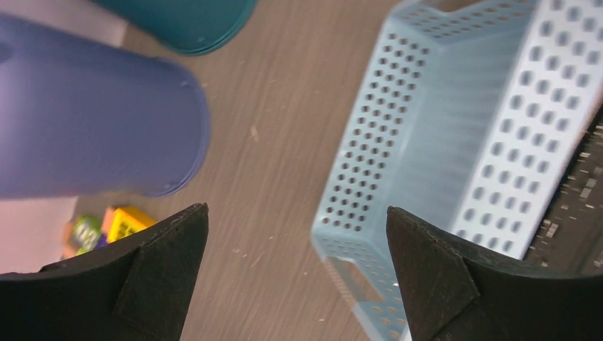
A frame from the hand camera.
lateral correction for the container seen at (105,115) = left
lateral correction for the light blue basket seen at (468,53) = right
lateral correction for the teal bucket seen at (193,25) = left
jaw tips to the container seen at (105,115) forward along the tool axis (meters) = 0.19
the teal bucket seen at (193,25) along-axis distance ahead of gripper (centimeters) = 35
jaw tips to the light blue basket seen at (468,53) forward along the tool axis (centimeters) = 22
